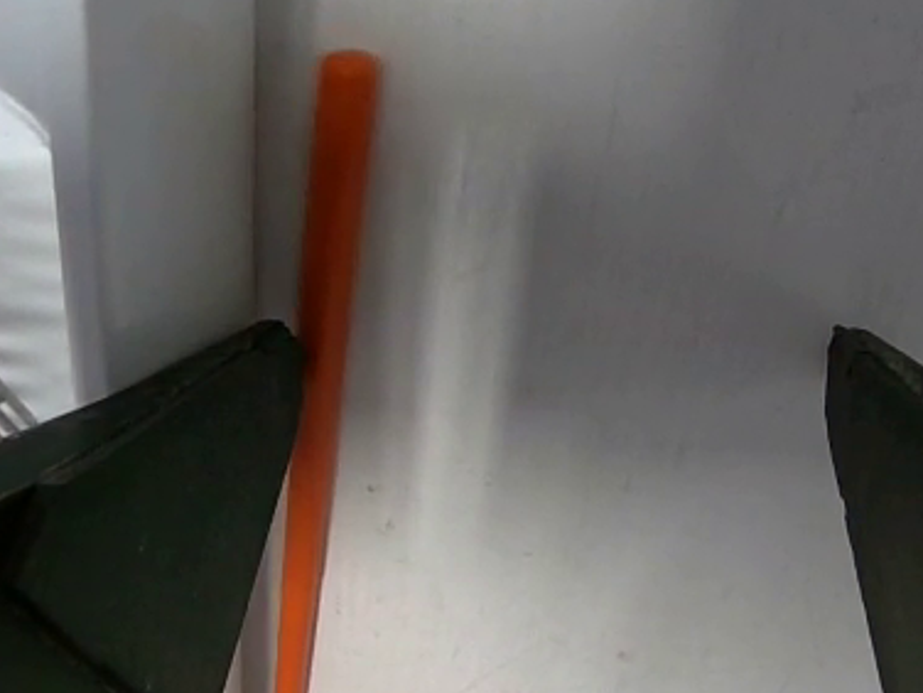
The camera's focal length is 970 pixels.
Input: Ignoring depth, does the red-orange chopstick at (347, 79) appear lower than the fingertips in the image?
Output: No.
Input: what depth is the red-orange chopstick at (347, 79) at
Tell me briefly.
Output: It's about 13.2 centimeters away.
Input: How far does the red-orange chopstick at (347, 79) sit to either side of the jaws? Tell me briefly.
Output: That's 2.8 centimeters left.
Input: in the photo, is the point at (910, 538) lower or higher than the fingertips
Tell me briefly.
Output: The point at (910, 538) is lower in the photo.
